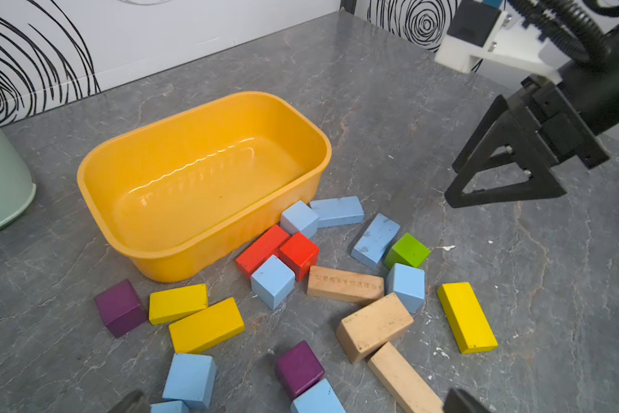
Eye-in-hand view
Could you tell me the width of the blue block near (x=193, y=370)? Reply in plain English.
To grasp the blue block near (x=193, y=370), the gripper must open about 3.4 centimetres.
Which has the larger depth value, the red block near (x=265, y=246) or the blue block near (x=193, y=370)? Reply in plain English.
Comparing how far the red block near (x=265, y=246) and the blue block near (x=193, y=370) are from the camera, the farther is the red block.
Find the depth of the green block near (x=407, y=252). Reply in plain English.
By my estimate, the green block near (x=407, y=252) is 31.6 centimetres from the camera.
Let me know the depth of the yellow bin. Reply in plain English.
The camera sees the yellow bin at a depth of 38.7 centimetres.
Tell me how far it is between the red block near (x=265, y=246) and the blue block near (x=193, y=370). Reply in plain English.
The vector from the red block near (x=265, y=246) to the blue block near (x=193, y=370) has a length of 12.9 centimetres.
